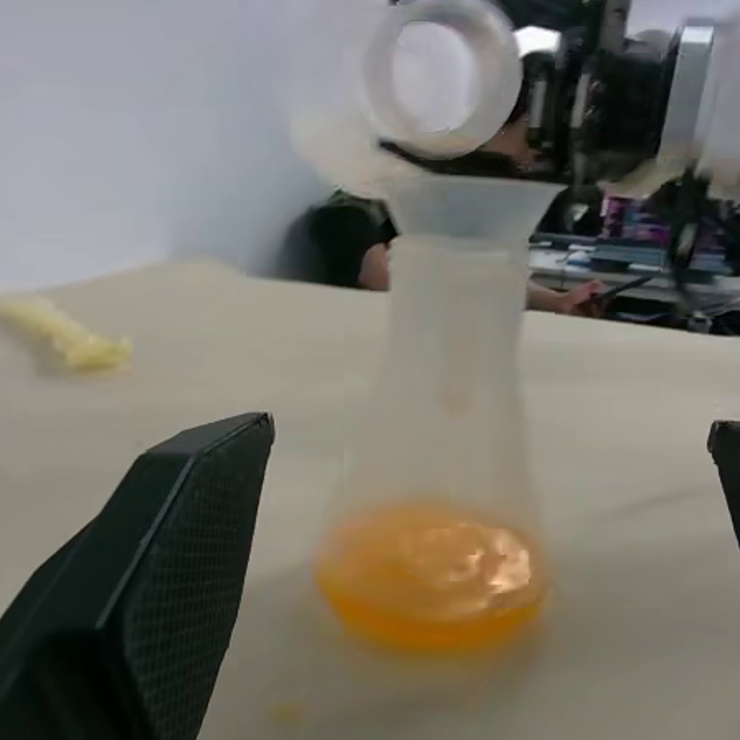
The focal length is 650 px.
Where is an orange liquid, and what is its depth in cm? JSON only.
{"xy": [446, 602], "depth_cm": 23.0}
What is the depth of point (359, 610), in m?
0.23
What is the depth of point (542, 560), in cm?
27.0
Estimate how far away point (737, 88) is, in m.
0.25
